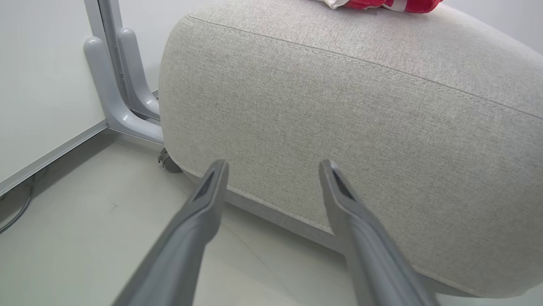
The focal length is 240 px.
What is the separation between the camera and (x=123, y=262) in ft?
1.251

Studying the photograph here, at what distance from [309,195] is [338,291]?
198mm

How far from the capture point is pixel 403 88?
213 mm

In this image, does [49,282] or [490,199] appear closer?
[490,199]

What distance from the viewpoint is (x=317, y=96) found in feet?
0.779

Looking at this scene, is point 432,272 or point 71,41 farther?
point 71,41

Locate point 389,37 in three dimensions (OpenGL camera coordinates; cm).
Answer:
(11.9, 11.7, -23.6)

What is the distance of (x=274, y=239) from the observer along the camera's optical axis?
1.440 feet

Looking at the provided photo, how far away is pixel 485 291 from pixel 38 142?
68.6cm

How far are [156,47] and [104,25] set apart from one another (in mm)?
138

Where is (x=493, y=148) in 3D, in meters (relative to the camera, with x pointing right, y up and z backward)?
(0.193, 0.004, -0.196)

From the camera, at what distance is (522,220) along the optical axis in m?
0.205

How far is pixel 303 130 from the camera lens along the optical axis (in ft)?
0.841

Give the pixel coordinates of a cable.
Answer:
[6, 228]

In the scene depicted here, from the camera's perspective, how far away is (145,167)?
537mm

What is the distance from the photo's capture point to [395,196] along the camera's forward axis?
0.249 meters

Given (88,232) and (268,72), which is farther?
(88,232)

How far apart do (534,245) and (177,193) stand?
1.733 ft
